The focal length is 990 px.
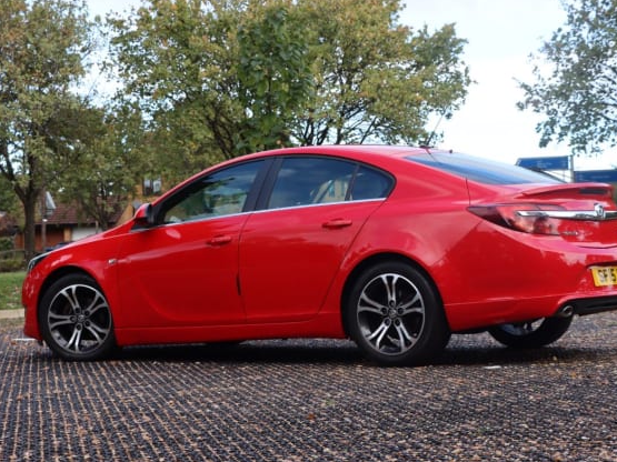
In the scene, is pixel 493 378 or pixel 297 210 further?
pixel 297 210

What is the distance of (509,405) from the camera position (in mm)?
4932

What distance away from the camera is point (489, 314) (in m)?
6.38

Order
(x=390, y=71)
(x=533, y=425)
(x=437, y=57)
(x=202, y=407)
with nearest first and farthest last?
(x=533, y=425) < (x=202, y=407) < (x=390, y=71) < (x=437, y=57)

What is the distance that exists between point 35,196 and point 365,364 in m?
26.6

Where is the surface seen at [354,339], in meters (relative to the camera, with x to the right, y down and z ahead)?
(0.31, 0.74, 6.80)

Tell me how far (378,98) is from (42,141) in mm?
12822

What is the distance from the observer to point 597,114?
36.1 m

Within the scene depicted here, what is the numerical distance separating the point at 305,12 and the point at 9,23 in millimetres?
10089

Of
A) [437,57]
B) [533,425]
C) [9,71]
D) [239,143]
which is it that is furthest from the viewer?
[437,57]

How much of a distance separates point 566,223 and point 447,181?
84cm

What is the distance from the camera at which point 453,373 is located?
6.22 metres

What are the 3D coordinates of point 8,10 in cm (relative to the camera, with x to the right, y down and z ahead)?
(-868, -638, 2863)

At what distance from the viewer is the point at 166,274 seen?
7726 millimetres

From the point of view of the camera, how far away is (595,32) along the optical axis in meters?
35.7

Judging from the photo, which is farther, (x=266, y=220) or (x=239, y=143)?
(x=239, y=143)

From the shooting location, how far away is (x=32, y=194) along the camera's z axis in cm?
3178

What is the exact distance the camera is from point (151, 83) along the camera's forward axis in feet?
109

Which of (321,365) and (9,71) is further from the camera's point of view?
(9,71)

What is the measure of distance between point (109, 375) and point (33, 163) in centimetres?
2472

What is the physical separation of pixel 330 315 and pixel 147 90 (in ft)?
90.5

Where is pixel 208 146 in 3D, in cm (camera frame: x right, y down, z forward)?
(-364, -309, 3601)

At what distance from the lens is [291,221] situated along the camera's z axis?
23.5 feet
